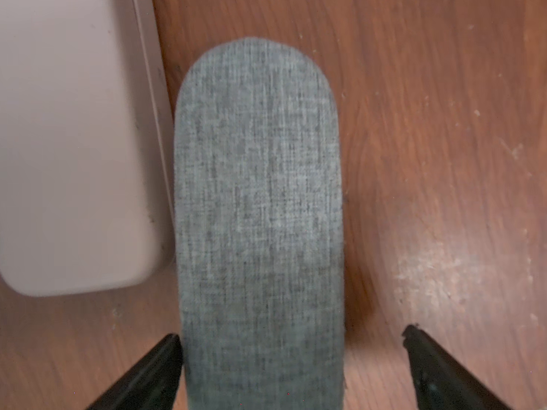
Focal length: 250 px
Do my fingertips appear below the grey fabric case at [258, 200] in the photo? yes
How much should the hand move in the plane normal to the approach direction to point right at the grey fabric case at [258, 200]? left 1.3 centimeters; up 5.0 centimeters
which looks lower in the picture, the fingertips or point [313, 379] point [313, 379]
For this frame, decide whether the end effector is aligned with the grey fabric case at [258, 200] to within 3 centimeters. no
